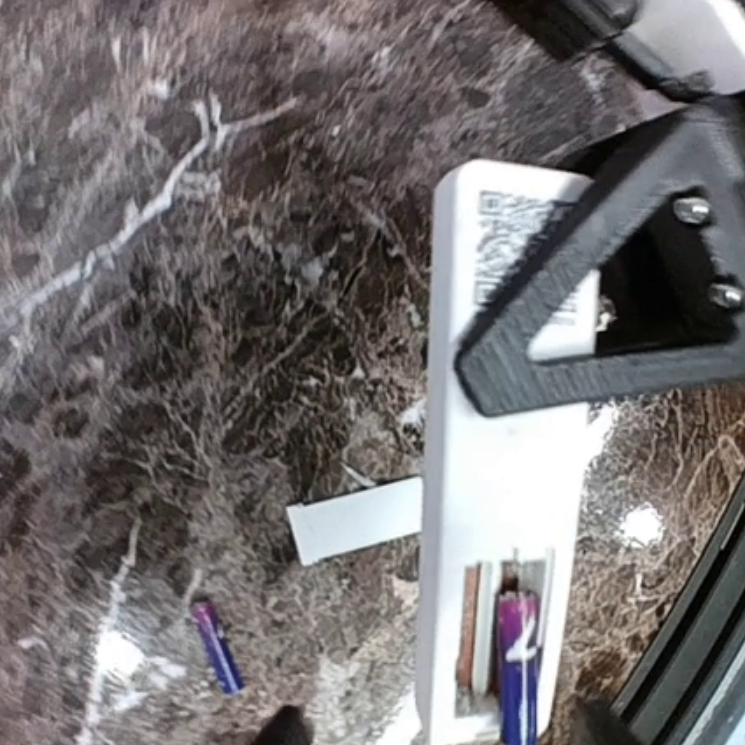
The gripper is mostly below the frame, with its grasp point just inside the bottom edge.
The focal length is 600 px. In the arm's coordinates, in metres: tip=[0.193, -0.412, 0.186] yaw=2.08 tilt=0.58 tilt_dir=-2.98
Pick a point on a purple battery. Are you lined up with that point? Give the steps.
Purple battery: pixel (519, 607)
Going straight down, the gripper lands at: (356, 581)
Error right in the picture ~ 0.029 m
Error up in the picture ~ 0.013 m (measured parallel to the ground, though from here the point appears below the landing spot)
Picture right, in the arm's axes = (cos(yaw), sin(yaw)) = (cos(2.08), sin(2.08)) = (-0.487, 0.873)
Picture up, in the arm's axes = (-sin(yaw), cos(yaw)) = (-0.873, -0.487)
Move = error right * picture right + error up * picture up = 0.029 * (-0.487, 0.873) + 0.013 * (-0.873, -0.487) = (-0.025, 0.019) m
Goal = tip + move = (0.193, -0.412) + (-0.025, 0.019) = (0.168, -0.393) m
Length of the move = sqrt((-0.025)**2 + 0.019**2) = 0.031 m
Lined up (within 0.02 m)? 0.031 >= 0.02, so no
